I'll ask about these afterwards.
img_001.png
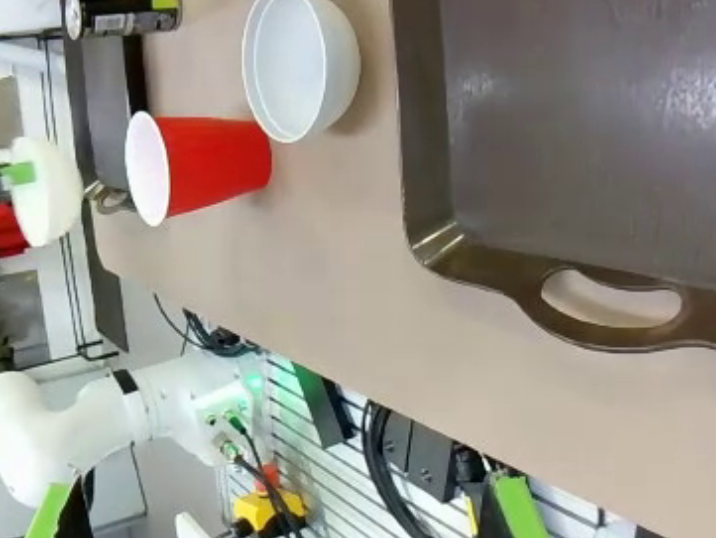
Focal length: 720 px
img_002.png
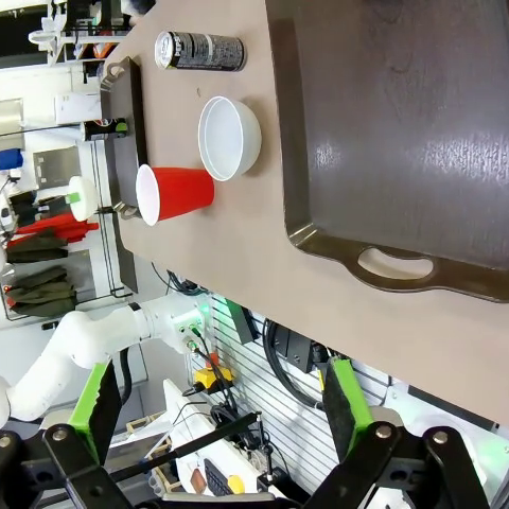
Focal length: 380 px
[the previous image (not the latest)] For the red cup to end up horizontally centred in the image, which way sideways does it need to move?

right

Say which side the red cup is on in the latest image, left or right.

left

